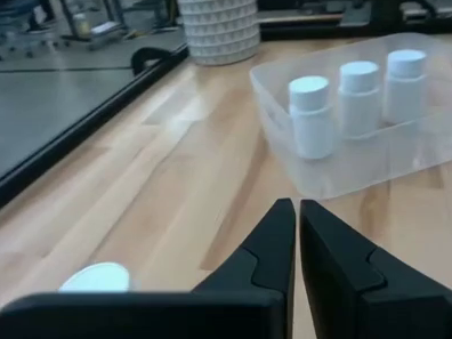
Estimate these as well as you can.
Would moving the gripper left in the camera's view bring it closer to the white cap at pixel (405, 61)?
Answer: no
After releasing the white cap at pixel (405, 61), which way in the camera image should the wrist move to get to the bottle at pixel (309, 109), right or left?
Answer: left
